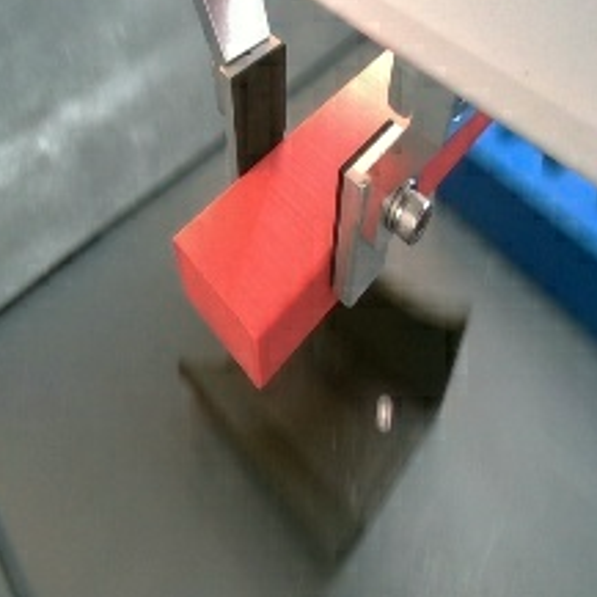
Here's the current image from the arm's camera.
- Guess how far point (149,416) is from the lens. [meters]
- 0.275 meters.
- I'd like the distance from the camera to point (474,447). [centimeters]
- 25.8 centimeters.
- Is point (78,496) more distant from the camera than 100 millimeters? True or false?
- True.
